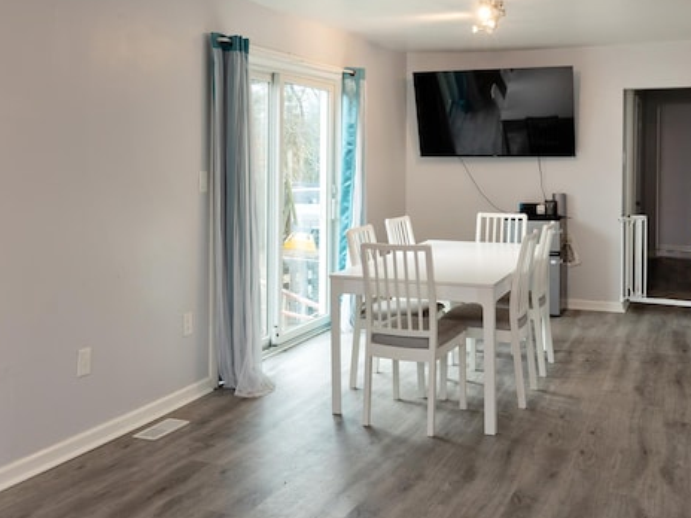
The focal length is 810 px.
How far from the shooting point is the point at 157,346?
4306 millimetres

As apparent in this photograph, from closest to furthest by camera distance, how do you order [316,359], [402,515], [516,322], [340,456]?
[402,515], [340,456], [516,322], [316,359]

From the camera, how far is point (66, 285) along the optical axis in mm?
3632

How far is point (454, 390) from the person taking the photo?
4.80 meters

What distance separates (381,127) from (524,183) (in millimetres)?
1496

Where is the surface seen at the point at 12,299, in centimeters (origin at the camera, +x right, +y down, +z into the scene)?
(-139, 17, 332)

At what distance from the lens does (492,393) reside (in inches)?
156

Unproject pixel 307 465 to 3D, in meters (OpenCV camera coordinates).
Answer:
(-0.17, 0.92, 3.56)

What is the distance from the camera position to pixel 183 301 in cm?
451

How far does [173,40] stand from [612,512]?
10.3 feet

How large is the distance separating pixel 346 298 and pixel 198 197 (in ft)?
7.69

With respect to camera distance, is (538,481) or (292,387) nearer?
(538,481)

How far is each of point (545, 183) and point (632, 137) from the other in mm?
1265

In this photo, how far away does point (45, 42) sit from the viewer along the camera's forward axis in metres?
3.46

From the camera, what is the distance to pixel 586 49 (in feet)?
24.2

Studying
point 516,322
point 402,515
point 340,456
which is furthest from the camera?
point 516,322

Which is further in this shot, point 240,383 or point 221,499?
point 240,383

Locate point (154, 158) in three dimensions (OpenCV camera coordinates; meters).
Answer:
(-1.00, -0.53, 4.21)

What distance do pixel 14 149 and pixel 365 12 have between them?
10.0ft

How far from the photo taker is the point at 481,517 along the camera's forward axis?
9.91ft

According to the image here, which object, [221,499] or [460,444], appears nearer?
[221,499]

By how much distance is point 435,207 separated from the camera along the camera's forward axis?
7.95 meters

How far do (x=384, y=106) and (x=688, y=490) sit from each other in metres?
4.80
